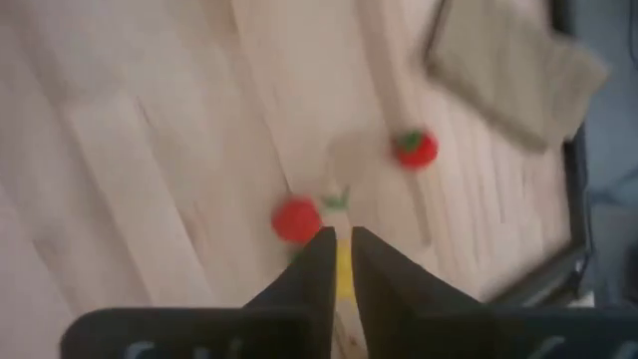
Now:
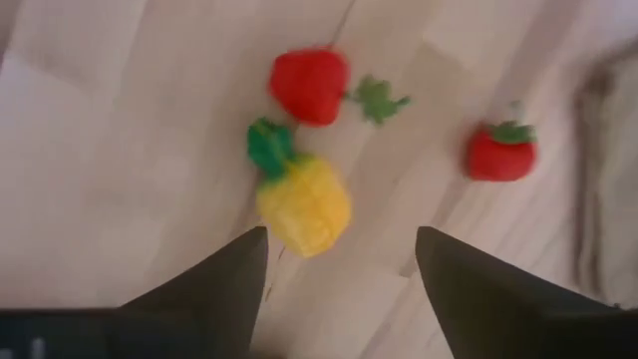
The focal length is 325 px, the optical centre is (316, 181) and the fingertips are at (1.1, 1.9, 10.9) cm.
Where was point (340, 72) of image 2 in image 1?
[308, 207]
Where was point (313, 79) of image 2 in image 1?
[298, 219]
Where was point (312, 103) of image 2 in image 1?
[305, 228]
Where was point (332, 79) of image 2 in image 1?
[307, 213]
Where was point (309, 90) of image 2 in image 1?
[300, 225]
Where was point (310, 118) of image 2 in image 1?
[308, 235]
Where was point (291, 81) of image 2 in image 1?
[289, 229]
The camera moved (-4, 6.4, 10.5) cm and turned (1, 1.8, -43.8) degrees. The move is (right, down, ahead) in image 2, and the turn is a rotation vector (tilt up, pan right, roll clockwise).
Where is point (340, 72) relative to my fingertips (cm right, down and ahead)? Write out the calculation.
Same point in image 1: (308, 207)
Lens distortion: small
Without the rotation = (308, 207) rotated by (-1, -1.8, 43.8) degrees = (281, 196)
Shift in y = 196 - 72 = 124 px
Pixels from centre = 196 - 181 = 15 px
Depth = (focal length * move down - pixels from centre * move ahead) / shift = (325 * 6.4 - 15 * 10.5) / 124 = (2080 - 157.5) / 124 = 1922.5 / 124 = 15.5 cm
Right of the camera = (x - centre x) * depth / focal length = (340 - 316) * 15.5 / 325 = 1.1 cm
Down from the camera = (y - centre y) * depth / focal length = (72 - 181) * 15.5 / 325 = -5.2 cm
Offset = (right, down, depth) - fingertips = (1.1, -5.2, 15.5) - (1.1, 1.9, 10.9) = (0.0, -7.1, 4.6) cm
Between the fingers? no
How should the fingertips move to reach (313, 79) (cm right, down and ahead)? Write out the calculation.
Same point in image 1: (298, 219)
Lens distortion: small
Without the rotation = (298, 219) rotated by (-1, -1.8, 43.8) degrees = (265, 197)
Shift in y = 197 - 79 = 118 px
Pixels from centre = 197 - 181 = 16 px
Depth = (focal length * move down - pixels from centre * move ahead) / shift = (325 * 6.4 - 16 * 10.5) / 118 = (2080 - 168) / 118 = 1912 / 118 = 16.2 cm
Right of the camera = (x - centre x) * depth / focal length = (313 - 316) * 16.2 / 325 = -0.1 cm
Down from the camera = (y - centre y) * depth / focal length = (79 - 181) * 16.2 / 325 = -5.1 cm
Offset = (right, down, depth) - fingertips = (-0.1, -5.1, 16.2) - (1.1, 1.9, 10.9) = (-1.2, -7.0, 5.3) cm
Between the fingers? no
